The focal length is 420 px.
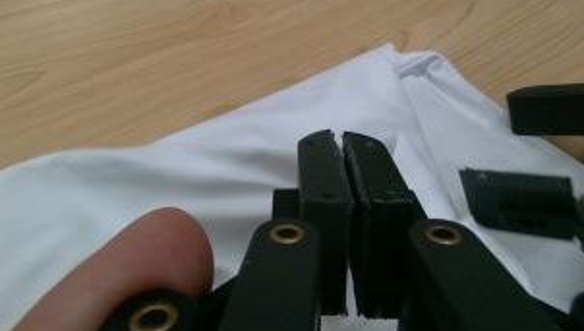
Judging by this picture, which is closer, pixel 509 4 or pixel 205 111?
pixel 205 111

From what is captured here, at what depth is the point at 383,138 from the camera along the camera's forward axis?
7.63 inches

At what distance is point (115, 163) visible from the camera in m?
0.171

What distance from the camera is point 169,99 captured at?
0.662 ft

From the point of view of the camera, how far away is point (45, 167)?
0.173 metres

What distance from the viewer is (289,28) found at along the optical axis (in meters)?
0.244

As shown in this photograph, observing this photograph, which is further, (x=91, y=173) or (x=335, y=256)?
(x=91, y=173)

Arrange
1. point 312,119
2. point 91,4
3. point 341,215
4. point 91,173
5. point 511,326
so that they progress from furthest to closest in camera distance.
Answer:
point 91,4 → point 312,119 → point 91,173 → point 341,215 → point 511,326

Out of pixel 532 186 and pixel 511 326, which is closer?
pixel 511 326

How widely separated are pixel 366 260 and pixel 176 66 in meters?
0.169

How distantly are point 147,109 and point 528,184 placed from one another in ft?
0.537

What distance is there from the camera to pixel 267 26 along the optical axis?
24.2cm

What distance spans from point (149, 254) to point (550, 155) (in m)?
0.215

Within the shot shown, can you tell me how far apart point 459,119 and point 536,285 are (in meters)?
0.090

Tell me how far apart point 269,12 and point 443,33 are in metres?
0.111

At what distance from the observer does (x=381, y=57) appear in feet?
0.730

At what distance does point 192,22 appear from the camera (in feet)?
0.774

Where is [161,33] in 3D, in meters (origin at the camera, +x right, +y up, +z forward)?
(-0.071, 0.072, 0.227)

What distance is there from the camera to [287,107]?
0.656 feet

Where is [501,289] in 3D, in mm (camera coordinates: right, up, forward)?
(28, -17, 56)

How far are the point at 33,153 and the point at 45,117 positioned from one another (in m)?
0.020

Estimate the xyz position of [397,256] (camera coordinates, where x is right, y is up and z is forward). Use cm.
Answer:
(1.9, -1.7, 7.7)

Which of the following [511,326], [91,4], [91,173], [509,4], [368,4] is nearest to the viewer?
[511,326]
